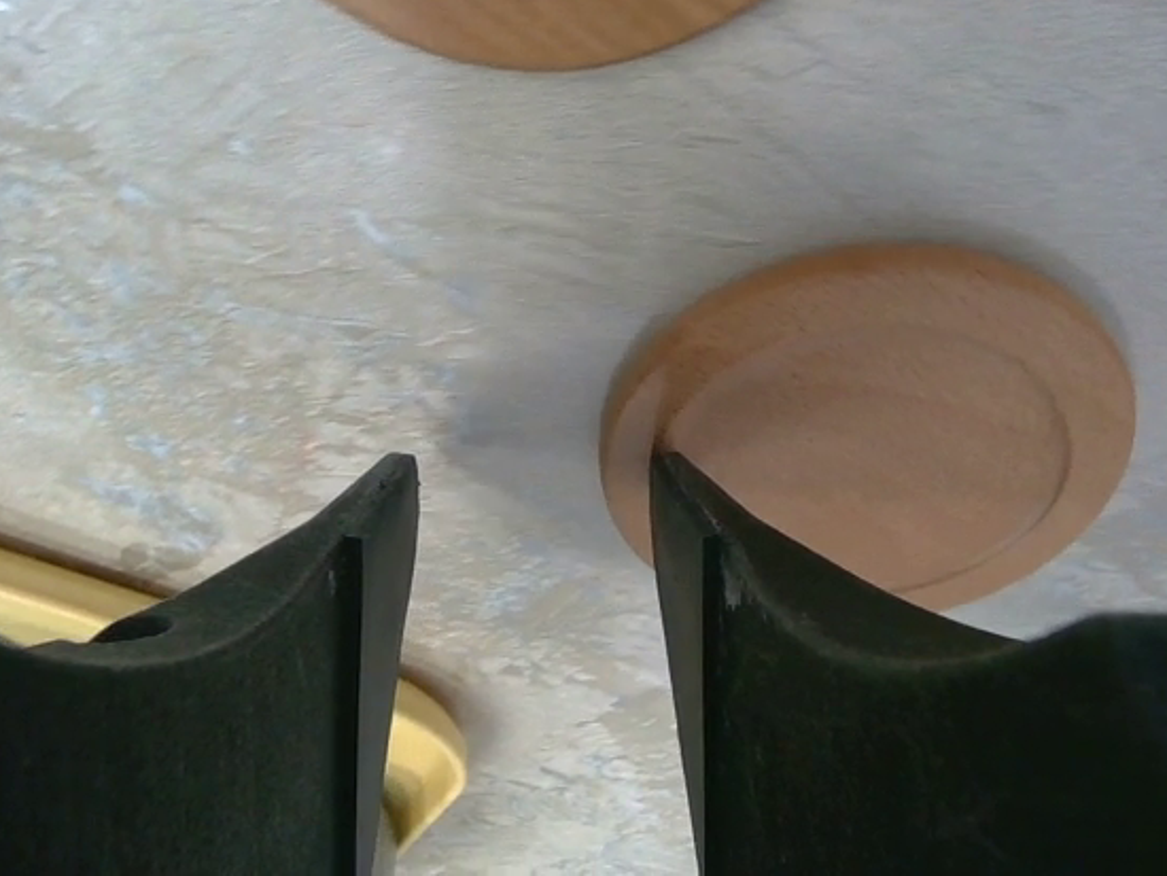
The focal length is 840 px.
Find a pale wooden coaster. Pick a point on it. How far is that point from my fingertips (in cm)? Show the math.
Where the fingertips would meet: pixel (531, 466), depth ≈ 15.0 cm
Pale wooden coaster: pixel (917, 408), depth ≈ 14.0 cm
Ahead = object depth − fingertip depth = 14.0 − 15.0 = -1.0 cm
Right of the fingertips ≈ 6.5 cm
Down from the fingertips ≈ -1.1 cm
Distance = √(ahead² + right² + down²) = √((-1.0)² + 6.5² + (-1.1)²) = 6.7 cm
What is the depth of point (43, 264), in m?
0.143
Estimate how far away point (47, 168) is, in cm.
13.0
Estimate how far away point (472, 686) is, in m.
0.219
